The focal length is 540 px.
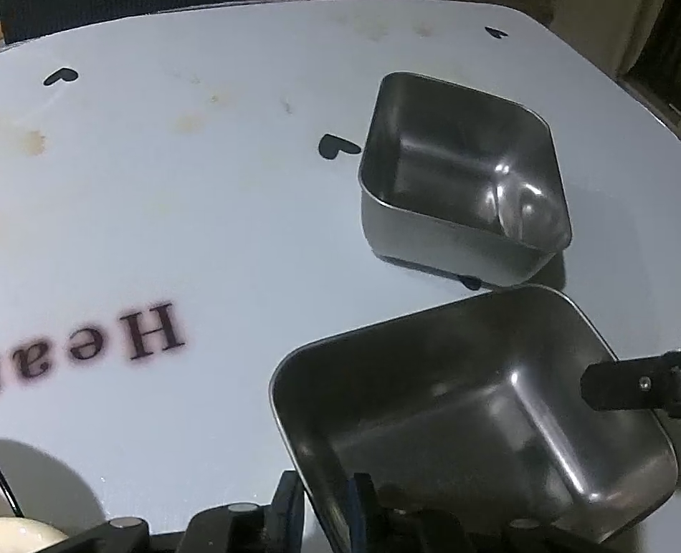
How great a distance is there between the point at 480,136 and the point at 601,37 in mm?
2603

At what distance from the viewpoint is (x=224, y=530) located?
89mm

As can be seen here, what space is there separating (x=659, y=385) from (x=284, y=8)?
1.445ft

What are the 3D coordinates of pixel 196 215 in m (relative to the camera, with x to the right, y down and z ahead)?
(-0.070, -0.031, 0.257)

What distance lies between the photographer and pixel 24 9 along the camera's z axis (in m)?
0.600

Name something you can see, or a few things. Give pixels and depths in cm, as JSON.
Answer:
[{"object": "square steel bowl", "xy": [467, 411], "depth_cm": 20.0}, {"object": "pale heart-printed table", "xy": [130, 182], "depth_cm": 26.7}]

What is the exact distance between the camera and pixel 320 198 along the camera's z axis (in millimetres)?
278

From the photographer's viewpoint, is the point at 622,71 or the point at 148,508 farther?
the point at 622,71

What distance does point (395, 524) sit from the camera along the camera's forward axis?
0.100m

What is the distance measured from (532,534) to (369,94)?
0.322m

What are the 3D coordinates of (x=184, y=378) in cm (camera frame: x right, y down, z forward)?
(-6.1, 3.9, 19.9)

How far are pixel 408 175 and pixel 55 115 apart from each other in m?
0.225

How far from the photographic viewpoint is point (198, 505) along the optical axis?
0.550 feet

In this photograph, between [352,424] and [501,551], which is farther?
[352,424]

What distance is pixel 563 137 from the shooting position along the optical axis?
0.373 meters

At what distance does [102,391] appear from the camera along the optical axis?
189mm

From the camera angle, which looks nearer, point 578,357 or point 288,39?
point 578,357

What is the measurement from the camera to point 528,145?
0.911 ft
